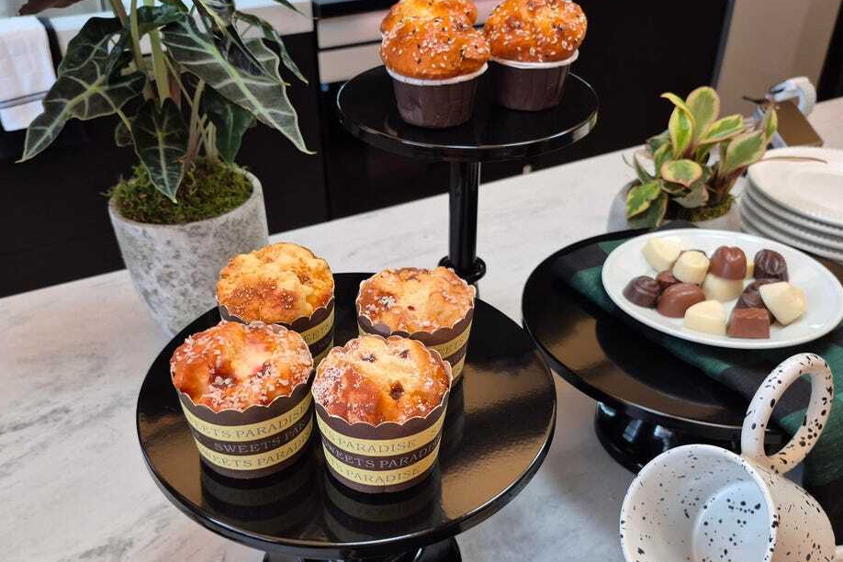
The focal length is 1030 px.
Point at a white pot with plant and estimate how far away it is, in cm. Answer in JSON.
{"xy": [692, 165], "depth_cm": 79.7}
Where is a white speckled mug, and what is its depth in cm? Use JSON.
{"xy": [741, 522], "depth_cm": 54.7}
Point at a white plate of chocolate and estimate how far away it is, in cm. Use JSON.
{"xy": [724, 287], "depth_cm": 70.5}
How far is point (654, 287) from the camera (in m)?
0.693
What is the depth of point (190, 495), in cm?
55.6
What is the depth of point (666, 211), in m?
0.831
